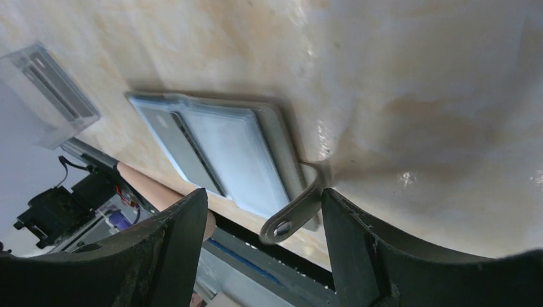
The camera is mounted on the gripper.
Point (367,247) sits 8.1 cm from the camera.
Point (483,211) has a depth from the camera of 10.8 cm.
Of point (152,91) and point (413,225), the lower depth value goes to point (413,225).
